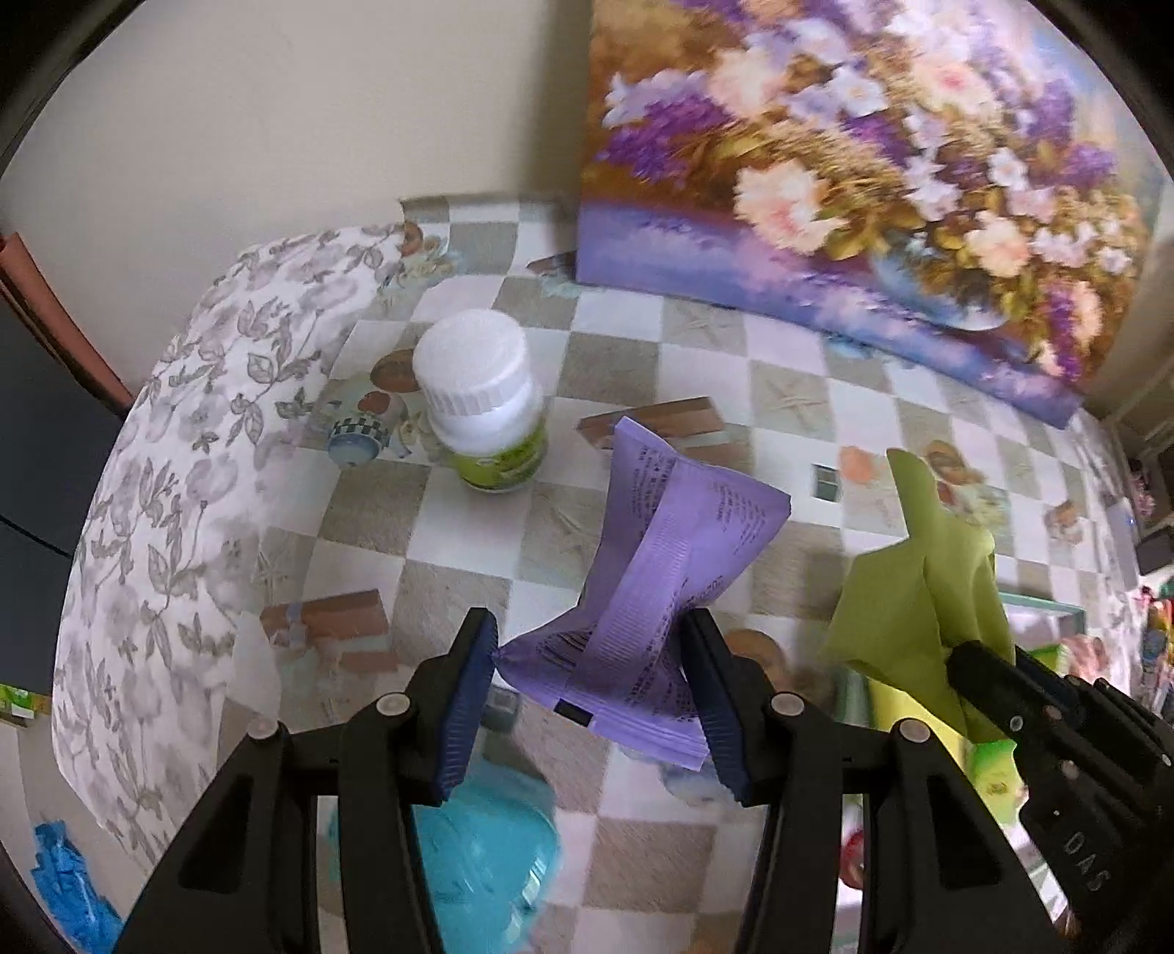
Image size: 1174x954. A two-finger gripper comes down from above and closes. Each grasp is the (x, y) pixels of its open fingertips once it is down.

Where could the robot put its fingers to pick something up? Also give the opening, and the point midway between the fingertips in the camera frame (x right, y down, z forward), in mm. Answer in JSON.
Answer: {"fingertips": [[410, 420], [555, 372]], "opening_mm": 74, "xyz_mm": [-49, -52, 206]}

